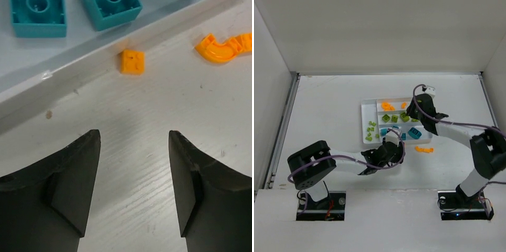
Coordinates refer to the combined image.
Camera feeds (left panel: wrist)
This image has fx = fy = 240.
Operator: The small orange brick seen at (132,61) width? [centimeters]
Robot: 1.7 cm.
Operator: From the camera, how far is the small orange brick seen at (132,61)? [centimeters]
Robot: 18.2 cm.
